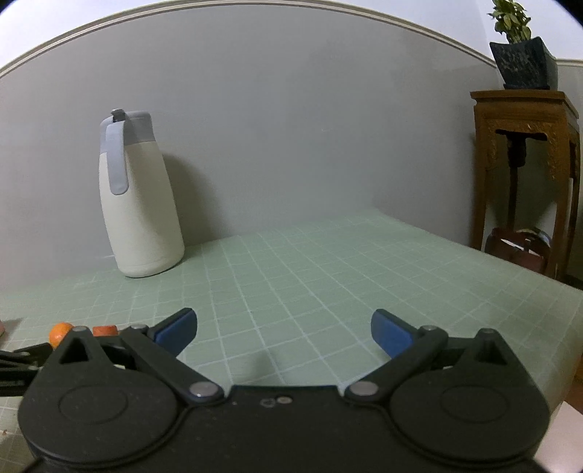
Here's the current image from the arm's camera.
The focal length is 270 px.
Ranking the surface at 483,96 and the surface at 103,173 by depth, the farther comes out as the surface at 483,96.
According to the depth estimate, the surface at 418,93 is 0.594 m from the camera.
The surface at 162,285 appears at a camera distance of 0.364 m.
